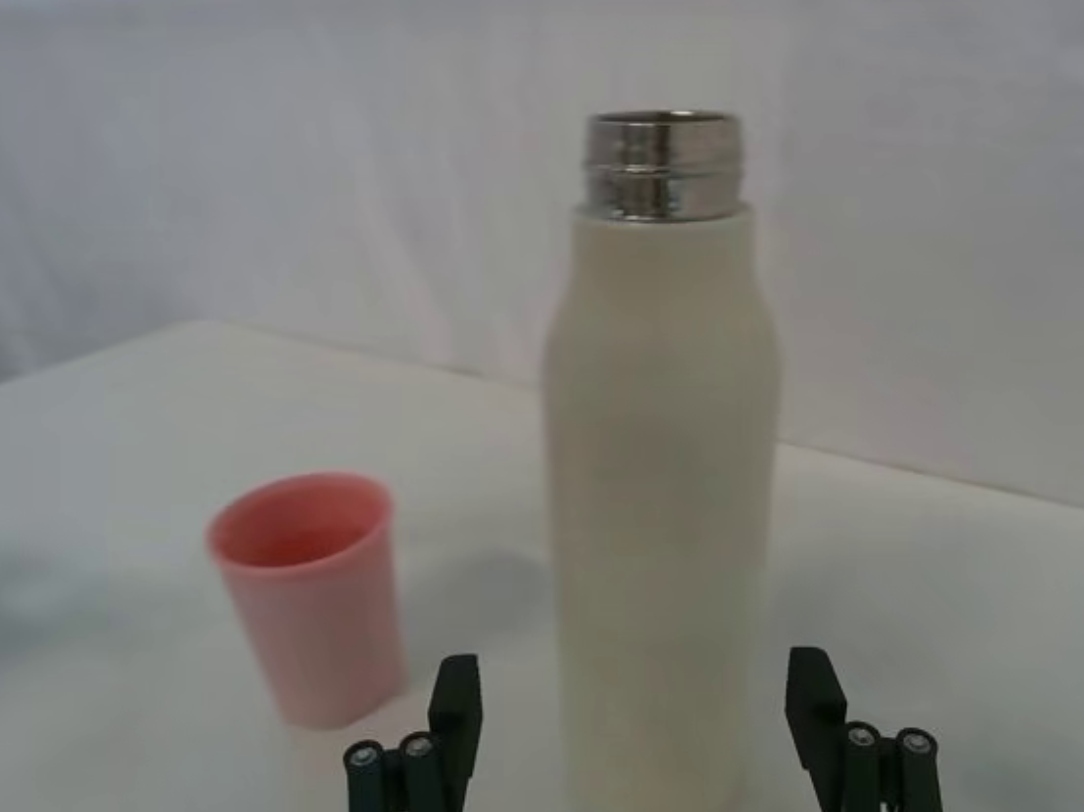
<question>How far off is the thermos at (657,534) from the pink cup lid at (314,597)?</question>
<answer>14.0cm</answer>
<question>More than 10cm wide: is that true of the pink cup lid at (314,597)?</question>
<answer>no</answer>
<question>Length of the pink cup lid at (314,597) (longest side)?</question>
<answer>10.1cm</answer>
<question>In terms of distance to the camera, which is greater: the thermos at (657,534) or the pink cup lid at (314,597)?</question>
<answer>the pink cup lid</answer>
